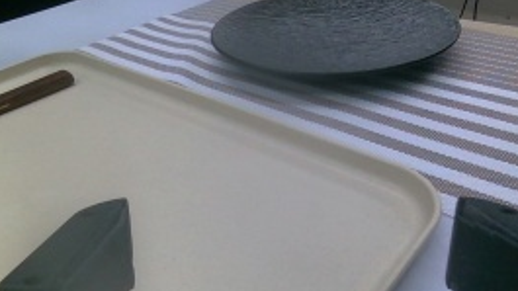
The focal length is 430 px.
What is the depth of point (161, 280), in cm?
18.4
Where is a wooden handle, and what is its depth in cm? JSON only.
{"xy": [55, 83], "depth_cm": 34.9}
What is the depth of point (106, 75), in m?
0.36
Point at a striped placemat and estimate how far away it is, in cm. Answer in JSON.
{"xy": [509, 116], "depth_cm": 27.0}
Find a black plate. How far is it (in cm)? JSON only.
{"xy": [348, 32], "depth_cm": 38.7}
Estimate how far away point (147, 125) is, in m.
0.29
